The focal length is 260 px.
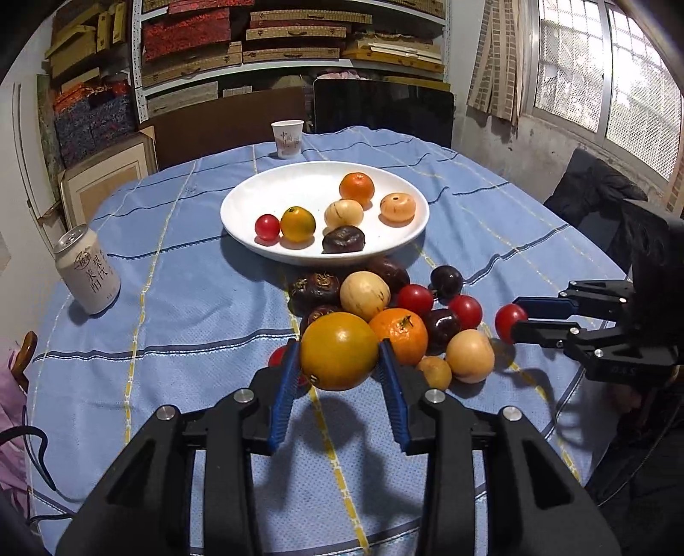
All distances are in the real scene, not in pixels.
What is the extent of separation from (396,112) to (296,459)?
5.446 ft

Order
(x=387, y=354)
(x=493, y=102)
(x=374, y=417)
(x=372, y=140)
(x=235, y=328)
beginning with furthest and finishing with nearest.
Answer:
1. (x=493, y=102)
2. (x=372, y=140)
3. (x=235, y=328)
4. (x=374, y=417)
5. (x=387, y=354)

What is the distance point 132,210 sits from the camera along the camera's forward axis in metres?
0.374

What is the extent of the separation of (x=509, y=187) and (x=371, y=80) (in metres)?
1.161

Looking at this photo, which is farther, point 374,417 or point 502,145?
point 502,145

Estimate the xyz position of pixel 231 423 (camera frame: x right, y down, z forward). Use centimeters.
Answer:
(-3.1, 4.1, 6.4)

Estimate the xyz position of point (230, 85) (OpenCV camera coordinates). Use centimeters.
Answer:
(-57.1, -104.2, 101.8)

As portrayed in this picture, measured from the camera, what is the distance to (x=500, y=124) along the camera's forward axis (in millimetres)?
1205

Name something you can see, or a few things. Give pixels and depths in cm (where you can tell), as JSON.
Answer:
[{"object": "white plate", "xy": [239, 200], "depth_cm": 31.9}, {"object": "bench", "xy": [171, 278], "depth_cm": 24.9}, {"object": "yellow-orange tomato", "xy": [338, 350], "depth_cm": 10.6}, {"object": "paper cup", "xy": [287, 139], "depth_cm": 50.5}, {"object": "can", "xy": [88, 276]}]

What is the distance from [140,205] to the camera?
0.389m

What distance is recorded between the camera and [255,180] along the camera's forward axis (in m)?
0.353

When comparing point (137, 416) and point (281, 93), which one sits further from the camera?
point (281, 93)

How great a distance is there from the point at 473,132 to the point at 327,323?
6.274 feet

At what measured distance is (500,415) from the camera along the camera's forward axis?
0.209 ft

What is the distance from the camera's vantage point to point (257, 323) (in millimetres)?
210

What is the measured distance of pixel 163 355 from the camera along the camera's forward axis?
17.9 cm

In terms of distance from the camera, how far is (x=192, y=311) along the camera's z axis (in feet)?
0.712

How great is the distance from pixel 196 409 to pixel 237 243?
0.657 ft
